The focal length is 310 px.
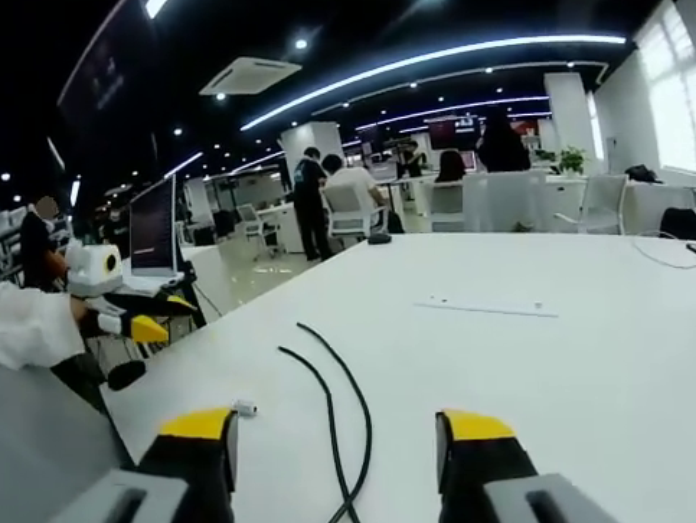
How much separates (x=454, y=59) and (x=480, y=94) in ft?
4.835

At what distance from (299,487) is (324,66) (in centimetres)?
440.2

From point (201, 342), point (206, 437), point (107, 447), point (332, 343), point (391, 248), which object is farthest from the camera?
point (391, 248)

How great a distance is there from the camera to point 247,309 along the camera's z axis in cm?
77.0

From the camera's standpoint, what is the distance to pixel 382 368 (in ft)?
1.420

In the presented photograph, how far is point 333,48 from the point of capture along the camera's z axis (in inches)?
121.21

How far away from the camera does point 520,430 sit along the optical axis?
10.05 inches

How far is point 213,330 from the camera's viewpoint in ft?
2.192

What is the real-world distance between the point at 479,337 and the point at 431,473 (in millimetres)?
262

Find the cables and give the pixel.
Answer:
(339, 467)

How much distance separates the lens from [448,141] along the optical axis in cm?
313.8

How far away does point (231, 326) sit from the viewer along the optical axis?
0.675 metres

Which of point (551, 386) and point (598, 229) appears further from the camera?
point (598, 229)

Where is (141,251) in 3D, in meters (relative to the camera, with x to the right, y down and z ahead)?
(-0.595, -0.039, 0.735)

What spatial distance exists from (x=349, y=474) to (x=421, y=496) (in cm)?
8.0

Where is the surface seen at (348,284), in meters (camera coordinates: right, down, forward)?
(0.000, 0.061, 0.813)

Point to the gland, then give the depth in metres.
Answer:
(244, 405), 0.381 metres

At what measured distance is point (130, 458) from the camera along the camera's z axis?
289 mm

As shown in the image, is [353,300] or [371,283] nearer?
[353,300]
